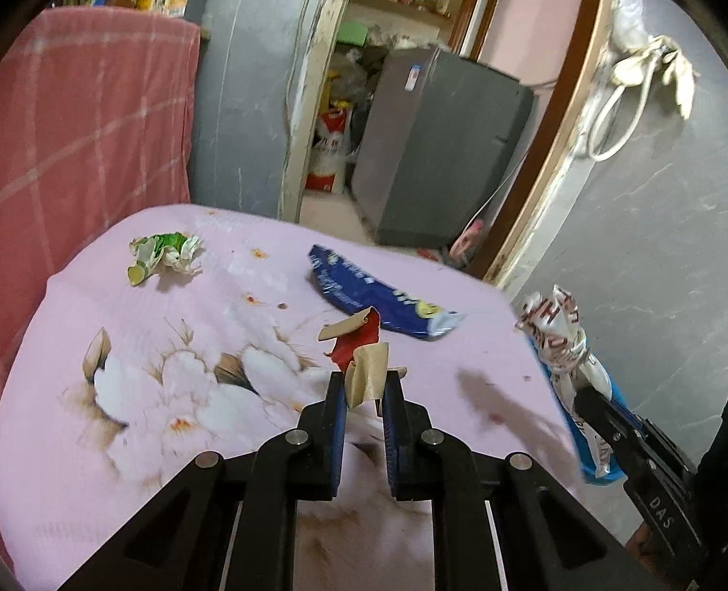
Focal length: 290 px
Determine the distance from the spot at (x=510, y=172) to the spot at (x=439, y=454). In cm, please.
They're about 123.1 cm apart.

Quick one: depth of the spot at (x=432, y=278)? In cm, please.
The spot at (x=432, y=278) sits about 30.4 cm away.

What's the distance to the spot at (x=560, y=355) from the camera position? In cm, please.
It's roughly 12.7 cm from the lens.

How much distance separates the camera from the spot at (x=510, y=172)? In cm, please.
Looks like 100.8 cm.

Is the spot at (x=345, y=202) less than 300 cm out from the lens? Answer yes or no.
yes

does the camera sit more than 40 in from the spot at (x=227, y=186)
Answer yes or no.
no

